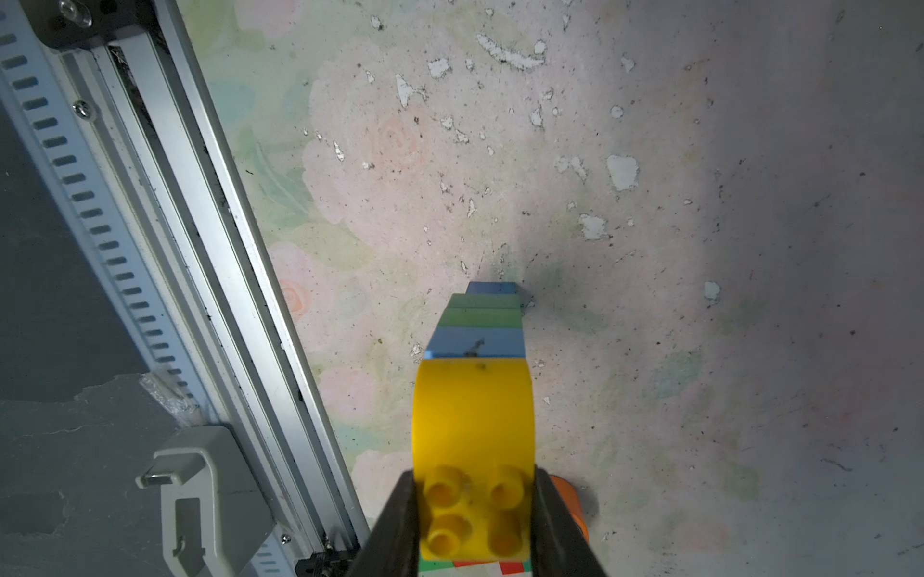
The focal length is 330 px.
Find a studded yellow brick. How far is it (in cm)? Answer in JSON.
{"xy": [473, 429], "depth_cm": 8.2}
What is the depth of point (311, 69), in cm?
19.7
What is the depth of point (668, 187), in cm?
20.9
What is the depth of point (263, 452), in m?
0.284
